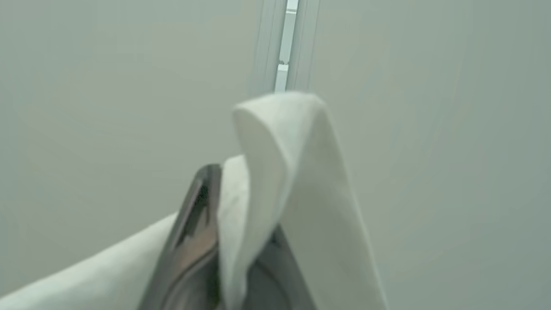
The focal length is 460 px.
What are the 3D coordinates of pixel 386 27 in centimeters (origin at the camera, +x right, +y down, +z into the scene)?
(16.1, -18.7, 69.3)

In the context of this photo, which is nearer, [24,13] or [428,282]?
[428,282]

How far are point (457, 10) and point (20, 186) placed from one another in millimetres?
713

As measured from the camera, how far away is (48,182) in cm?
68.3

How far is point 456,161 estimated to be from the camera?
0.66 metres

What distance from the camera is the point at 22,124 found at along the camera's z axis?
69.4 cm

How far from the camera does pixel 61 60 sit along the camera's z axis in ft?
2.31

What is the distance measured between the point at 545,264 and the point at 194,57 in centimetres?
55.8

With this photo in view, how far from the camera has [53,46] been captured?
709mm

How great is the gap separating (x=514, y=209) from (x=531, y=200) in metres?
0.02

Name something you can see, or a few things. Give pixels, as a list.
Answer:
- garment [287, 178]

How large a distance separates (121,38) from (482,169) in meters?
0.57

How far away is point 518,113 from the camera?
0.67m

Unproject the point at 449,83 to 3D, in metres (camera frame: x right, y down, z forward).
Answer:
(0.242, -0.101, 0.678)

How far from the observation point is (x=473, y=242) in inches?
25.48

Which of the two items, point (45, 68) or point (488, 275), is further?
point (45, 68)

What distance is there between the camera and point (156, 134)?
0.69 m
